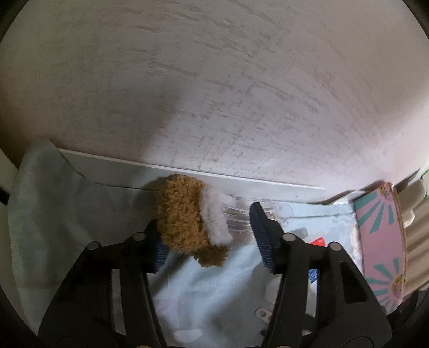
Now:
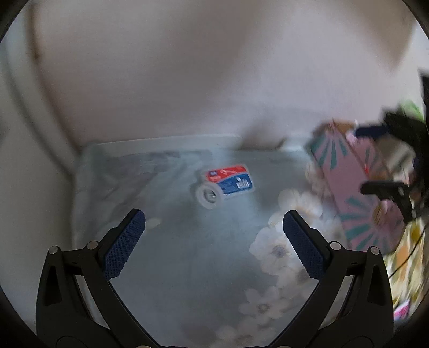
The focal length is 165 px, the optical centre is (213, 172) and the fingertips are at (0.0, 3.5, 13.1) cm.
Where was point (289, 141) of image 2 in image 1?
[346, 195]
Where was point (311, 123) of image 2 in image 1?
[372, 180]
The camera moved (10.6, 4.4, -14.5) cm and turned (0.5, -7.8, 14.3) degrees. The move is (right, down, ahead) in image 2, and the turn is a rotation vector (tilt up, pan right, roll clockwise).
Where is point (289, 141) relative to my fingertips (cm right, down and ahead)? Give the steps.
Match in image 1: (346, 195)
Lens distortion: too large to triangulate
Depth by eye ≈ 30.1 cm
Right of the camera ≈ 15.2 cm
Down from the camera ≈ -6.1 cm
From the fingertips = (right, down, depth) - fingertips = (15.2, -6.1, 30.1) - (0.0, 3.5, 13.1) = (15.2, -9.6, 17.0) cm
Between the fingers? no
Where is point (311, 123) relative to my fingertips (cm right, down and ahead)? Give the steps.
Match in image 1: (372, 180)
Lens distortion: too large to triangulate
Depth by eye ≈ 26.6 cm
Right of the camera ≈ 18.9 cm
Down from the camera ≈ -9.4 cm
From the fingertips = (right, down, depth) - fingertips = (18.9, -9.4, 26.6) - (0.0, 3.5, 13.1) = (18.9, -12.9, 13.5) cm
Between the fingers? no
